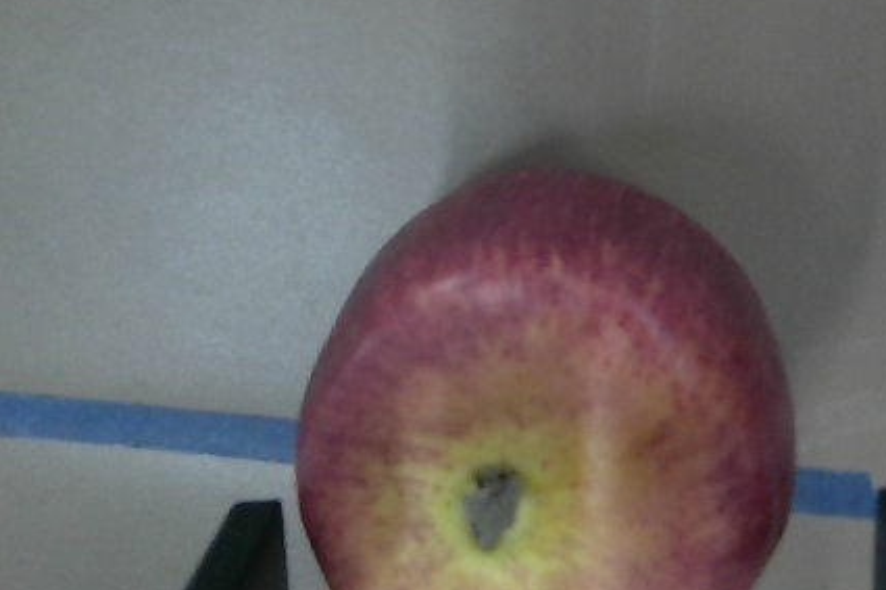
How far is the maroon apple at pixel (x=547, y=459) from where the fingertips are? 1.8 in
